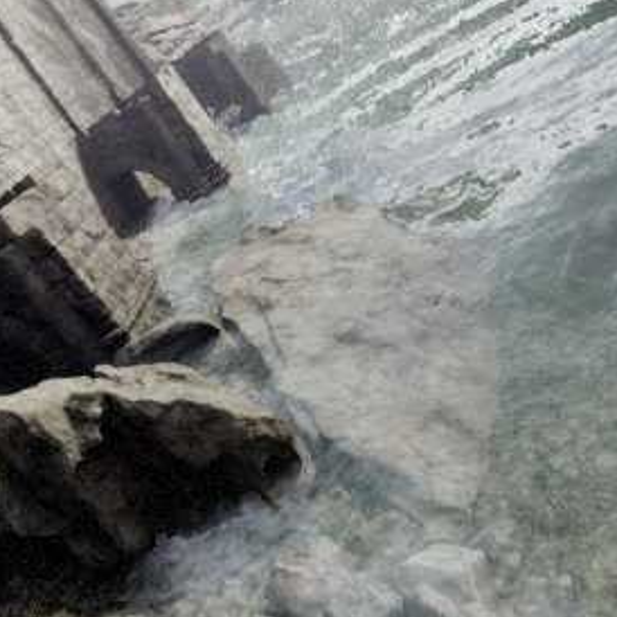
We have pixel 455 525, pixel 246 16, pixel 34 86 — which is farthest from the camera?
pixel 246 16

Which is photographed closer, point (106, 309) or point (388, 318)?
point (388, 318)

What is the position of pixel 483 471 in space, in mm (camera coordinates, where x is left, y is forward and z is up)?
(-1678, 7604, -1610)

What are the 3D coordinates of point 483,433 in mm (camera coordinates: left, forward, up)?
(-1731, 7820, -1267)

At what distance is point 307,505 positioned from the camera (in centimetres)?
807

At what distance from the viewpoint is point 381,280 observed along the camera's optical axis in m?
10.6

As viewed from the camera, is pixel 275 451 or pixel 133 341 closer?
pixel 275 451

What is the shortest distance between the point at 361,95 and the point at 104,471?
60.1 feet

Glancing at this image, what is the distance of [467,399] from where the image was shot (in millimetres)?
8227

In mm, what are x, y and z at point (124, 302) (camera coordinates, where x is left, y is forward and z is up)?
(3365, 12719, 112)

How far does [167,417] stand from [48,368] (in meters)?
7.17

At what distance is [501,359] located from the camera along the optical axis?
9024mm

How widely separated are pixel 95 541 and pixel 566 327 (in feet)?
19.5

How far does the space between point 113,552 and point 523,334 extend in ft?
17.9

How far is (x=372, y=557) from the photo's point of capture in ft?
23.5

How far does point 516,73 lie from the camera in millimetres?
17841

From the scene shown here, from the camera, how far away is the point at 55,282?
11882 mm

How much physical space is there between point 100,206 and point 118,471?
45.6 ft

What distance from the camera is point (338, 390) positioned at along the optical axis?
8.98 metres

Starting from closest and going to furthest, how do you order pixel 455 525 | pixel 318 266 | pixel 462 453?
pixel 455 525, pixel 462 453, pixel 318 266

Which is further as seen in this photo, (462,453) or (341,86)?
(341,86)

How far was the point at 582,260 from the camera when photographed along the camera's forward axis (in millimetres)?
9372

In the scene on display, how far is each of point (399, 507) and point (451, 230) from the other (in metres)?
5.52
